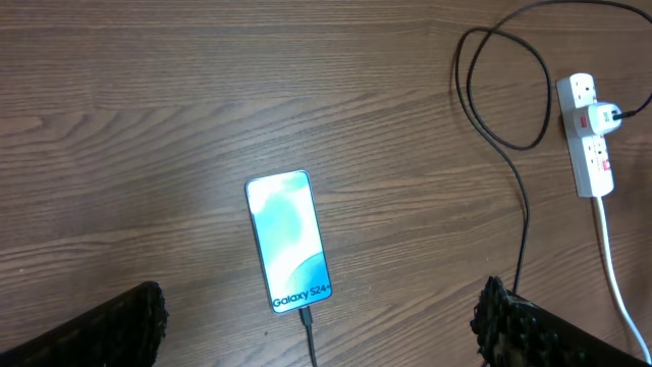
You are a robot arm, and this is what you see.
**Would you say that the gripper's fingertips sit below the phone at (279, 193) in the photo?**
Yes.

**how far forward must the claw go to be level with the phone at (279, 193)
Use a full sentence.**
Measured along the approach axis, the fingertips are short of the phone at (279, 193) by 274 mm.

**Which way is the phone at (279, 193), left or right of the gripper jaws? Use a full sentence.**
To grasp the phone at (279, 193), the jaws have to slide left.

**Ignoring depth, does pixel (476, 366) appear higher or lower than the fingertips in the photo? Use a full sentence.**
Pixel (476, 366) is lower in the photo.

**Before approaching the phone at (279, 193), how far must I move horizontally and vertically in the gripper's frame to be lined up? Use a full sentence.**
The sideways and vertical offset from the gripper's axis to the phone at (279, 193) is 55 mm to the left and 108 mm down.

